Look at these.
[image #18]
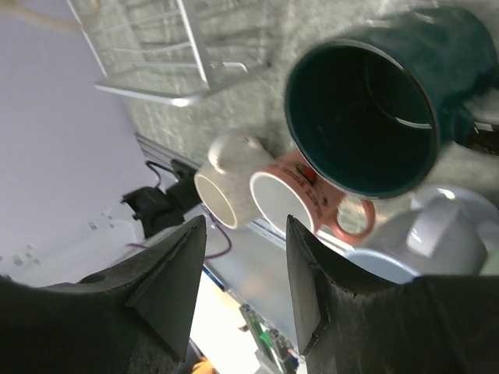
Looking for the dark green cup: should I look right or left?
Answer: right
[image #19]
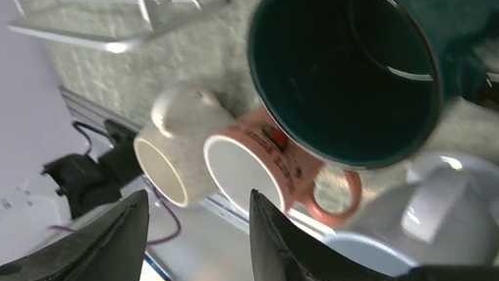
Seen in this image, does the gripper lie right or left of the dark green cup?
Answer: left
